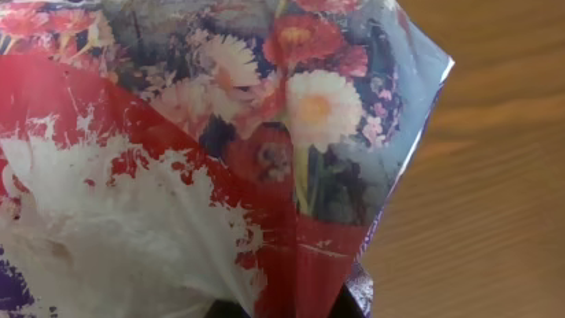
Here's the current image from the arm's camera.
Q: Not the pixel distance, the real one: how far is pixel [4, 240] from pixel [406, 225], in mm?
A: 198
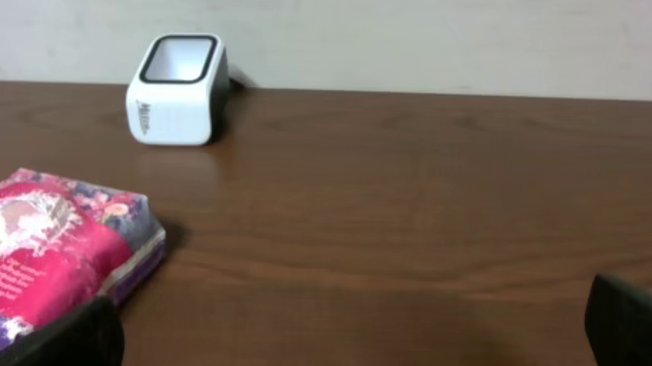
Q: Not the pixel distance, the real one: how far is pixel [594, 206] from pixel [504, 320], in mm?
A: 165
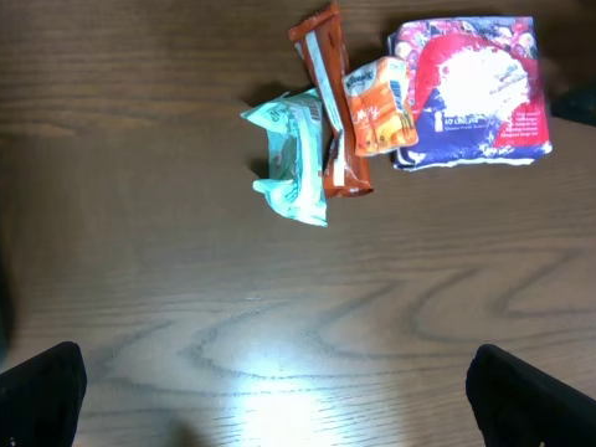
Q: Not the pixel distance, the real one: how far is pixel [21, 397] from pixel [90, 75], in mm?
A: 354
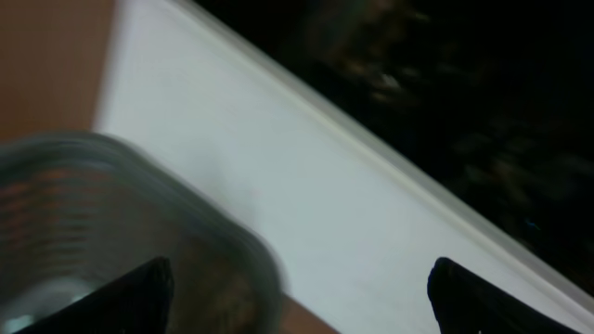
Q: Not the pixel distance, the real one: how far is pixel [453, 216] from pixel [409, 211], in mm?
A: 65
